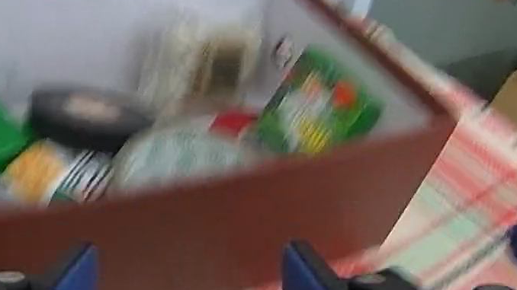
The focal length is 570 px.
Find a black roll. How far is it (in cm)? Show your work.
Pixel: (88, 112)
Edges: (27, 109), (147, 129)
Size in pixels = √((147 − 27)² + (129 − 109)²) = 122 px
True size ≈ 7.0 cm
Distance from the camera = focal length × true size / size in pixels = 570 × 7.0 / 122 = 32.7 cm
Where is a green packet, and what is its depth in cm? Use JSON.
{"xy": [317, 105], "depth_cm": 33.4}
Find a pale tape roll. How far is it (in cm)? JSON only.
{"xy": [179, 145], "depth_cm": 31.0}
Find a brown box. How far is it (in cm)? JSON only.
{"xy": [127, 236], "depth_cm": 20.2}
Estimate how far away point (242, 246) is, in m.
0.246
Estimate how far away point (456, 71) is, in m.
1.106
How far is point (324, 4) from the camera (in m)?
0.357
